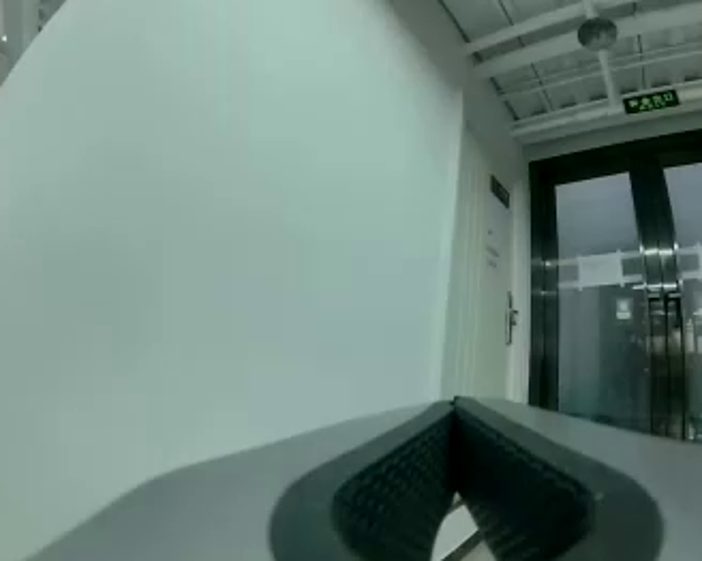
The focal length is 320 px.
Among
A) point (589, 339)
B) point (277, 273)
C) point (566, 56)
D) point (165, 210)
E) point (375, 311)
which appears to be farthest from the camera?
point (589, 339)

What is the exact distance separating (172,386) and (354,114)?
91.7cm

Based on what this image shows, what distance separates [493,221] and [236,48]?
1577mm

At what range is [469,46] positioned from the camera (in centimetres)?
147.9

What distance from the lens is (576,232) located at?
2.001 metres

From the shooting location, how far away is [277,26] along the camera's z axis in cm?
80.3

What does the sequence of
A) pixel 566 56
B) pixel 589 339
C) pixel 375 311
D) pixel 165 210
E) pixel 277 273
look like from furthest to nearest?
pixel 589 339
pixel 566 56
pixel 375 311
pixel 277 273
pixel 165 210

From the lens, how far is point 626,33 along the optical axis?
3.188 ft

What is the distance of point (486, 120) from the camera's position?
5.739ft

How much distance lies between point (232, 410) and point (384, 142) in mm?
945

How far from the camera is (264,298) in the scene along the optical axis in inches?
32.51

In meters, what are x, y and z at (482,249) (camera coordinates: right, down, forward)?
(0.714, -0.164, 1.662)

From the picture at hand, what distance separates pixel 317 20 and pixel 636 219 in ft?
7.630

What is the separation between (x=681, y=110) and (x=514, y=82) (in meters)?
1.277

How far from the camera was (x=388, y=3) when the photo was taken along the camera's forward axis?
3.623ft

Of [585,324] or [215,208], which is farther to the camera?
[585,324]

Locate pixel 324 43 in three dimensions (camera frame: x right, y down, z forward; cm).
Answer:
(-13.0, -75.4, 91.4)

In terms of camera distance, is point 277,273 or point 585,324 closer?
point 277,273

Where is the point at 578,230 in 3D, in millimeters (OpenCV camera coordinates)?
(1690, -352, 1992)

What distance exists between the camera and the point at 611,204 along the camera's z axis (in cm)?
181.4

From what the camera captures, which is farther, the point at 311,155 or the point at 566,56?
the point at 566,56

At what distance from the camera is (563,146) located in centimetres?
202.6

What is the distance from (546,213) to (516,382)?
1.339m
